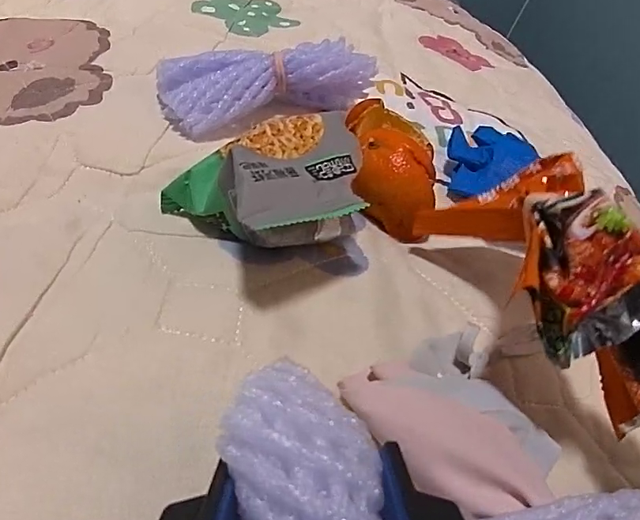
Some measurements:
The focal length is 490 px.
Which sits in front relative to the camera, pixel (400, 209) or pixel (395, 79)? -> pixel (400, 209)
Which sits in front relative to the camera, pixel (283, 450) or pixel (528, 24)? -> pixel (283, 450)
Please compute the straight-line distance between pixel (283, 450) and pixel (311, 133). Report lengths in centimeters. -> 14.1 cm
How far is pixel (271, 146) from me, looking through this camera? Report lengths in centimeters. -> 18.7 cm
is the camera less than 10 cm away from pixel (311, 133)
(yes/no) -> no
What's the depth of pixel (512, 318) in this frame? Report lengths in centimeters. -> 20.6 cm
